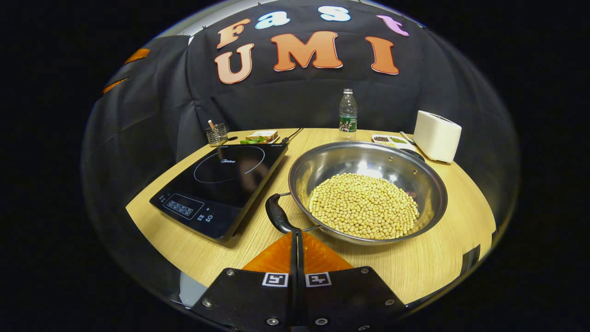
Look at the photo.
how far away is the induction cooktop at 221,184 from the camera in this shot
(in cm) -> ~26.8 cm
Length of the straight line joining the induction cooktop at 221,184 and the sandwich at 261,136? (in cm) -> ~29.1 cm
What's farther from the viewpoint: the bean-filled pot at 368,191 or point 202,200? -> the bean-filled pot at 368,191
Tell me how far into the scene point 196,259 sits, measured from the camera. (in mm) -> ~157 mm
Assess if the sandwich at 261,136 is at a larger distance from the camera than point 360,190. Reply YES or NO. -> YES
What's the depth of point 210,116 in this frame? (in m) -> ~0.768 m
